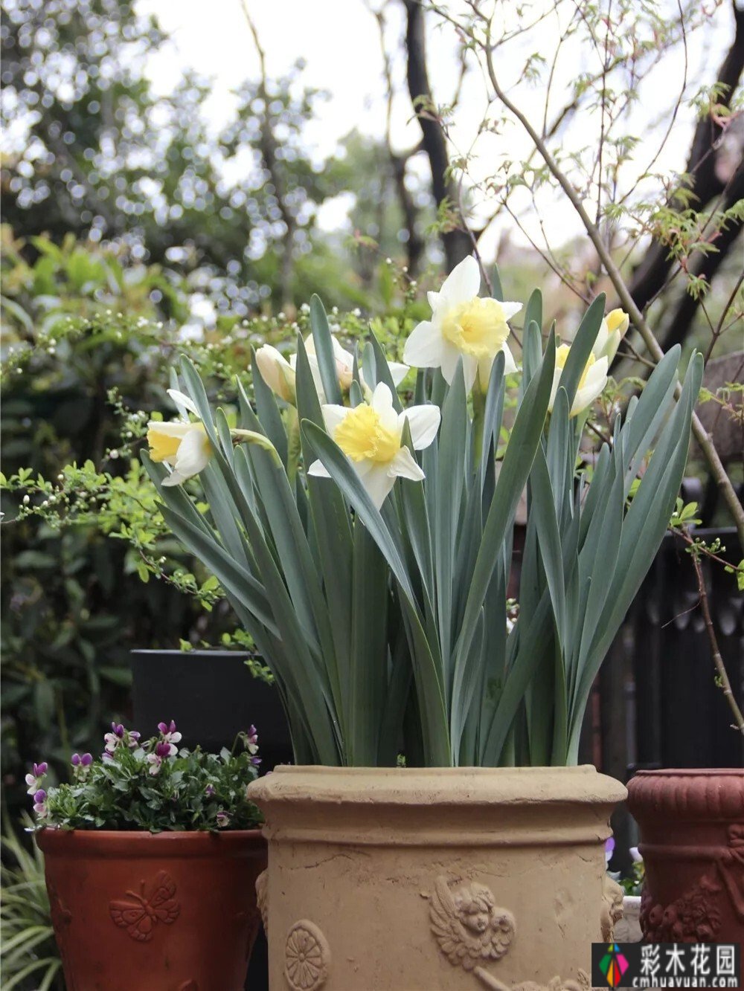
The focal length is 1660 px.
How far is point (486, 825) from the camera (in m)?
1.24
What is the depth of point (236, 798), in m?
1.52
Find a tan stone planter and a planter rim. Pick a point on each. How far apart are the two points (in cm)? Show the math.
Tan stone planter: at (436, 877), depth ~ 123.4 cm
Planter rim: at (439, 785), depth ~ 123.7 cm
Gap across the image ~ 6.8 cm
Depth gap = 123.7 - 123.4 = 0.3 cm
Distance = sqrt(gap across the image**2 + depth gap**2) = sqrt(6.8**2 + 0.3**2) = 6.8 cm
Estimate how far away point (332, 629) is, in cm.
131.4
